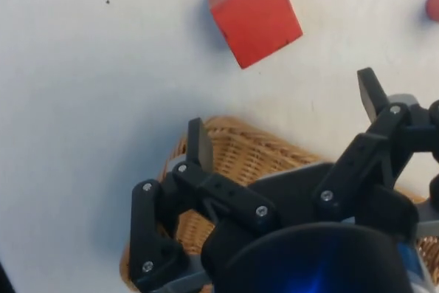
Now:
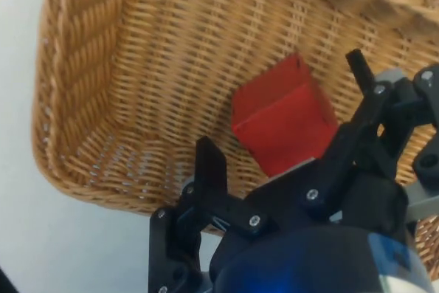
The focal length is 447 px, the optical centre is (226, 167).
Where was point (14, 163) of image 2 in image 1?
[74, 254]
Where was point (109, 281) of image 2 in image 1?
out of view
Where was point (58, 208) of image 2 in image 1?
[100, 286]
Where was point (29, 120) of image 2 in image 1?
[96, 227]
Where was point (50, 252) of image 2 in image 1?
out of view
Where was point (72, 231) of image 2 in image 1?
out of view
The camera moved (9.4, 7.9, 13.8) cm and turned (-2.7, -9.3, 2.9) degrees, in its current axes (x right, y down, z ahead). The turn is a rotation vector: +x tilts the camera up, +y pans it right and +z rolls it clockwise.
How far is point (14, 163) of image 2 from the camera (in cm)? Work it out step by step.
In image 1: (74, 254)
Lens distortion: small
With the camera's turn undone = (74, 254) rotated by (2.7, 9.3, -2.9) degrees = (156, 235)
Shift in x = 156 − 14 = 142 px
Pixels from centre = 156 − 226 = -70 px
Depth = (focal length × move right − pixels from centre × move ahead) / shift = (447 × 9.4 − (-70) × 13.8) / 142 = (4201.8 − (-966)) / 142 = 5167.8 / 142 = 36.4 cm
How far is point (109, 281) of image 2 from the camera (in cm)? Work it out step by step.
In image 1: out of view, so can't triangulate
Depth ≈ 44.5 cm
